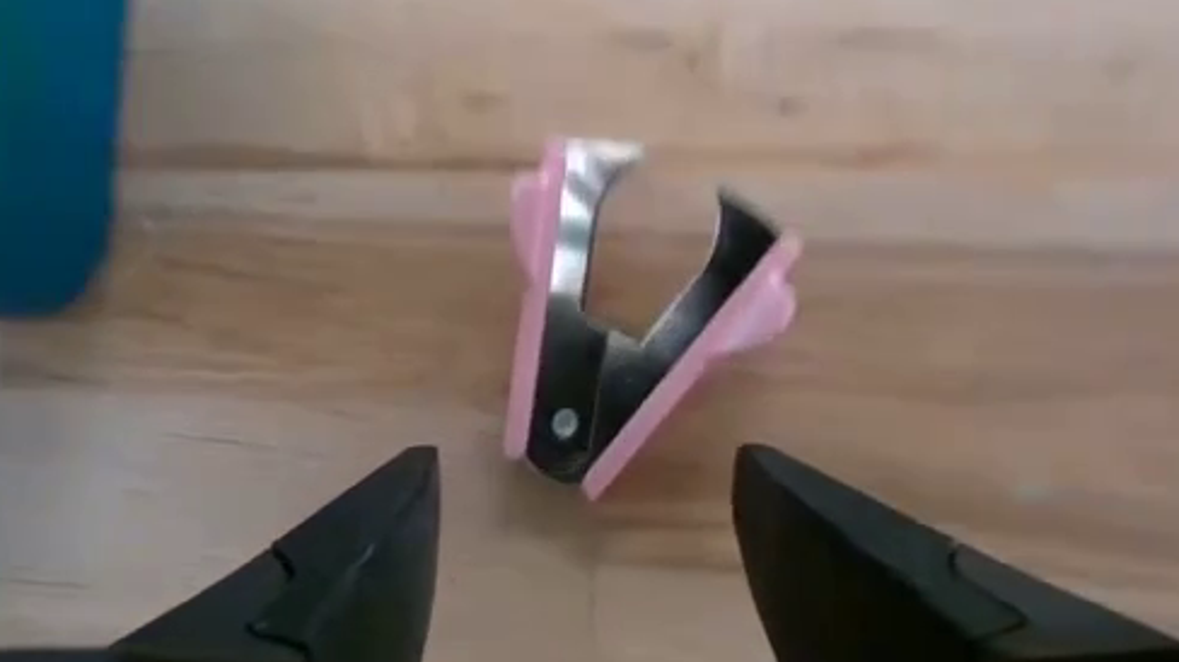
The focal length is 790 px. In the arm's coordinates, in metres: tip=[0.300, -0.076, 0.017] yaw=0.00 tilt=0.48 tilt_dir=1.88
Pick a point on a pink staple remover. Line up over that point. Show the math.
Pink staple remover: at (651, 346)
Where the gripper would land: (611, 466)
Gap right in the image ≈ 0.007 m
Gap up in the image ≈ 0.021 m
Image right, in the arm's axes = (cos(yaw), sin(yaw)) = (cos(0.00), sin(0.00)) = (1.000, 0.000)
Image up, in the arm's axes = (-sin(yaw), cos(yaw)) = (0.000, 1.000)
Move = gap right · image right + gap up · image up = 0.007 · (1.000, 0.000) + 0.021 · (0.000, 1.000) = (0.007, 0.021) m
Goal = tip + move = (0.300, -0.076) + (0.007, 0.021) = (0.307, -0.055) m
Length of the move = √(0.007² + 0.021²) = 0.022 m
Lined up before moving (within 0.02 m)? 0.022 ≥ 0.02, so no
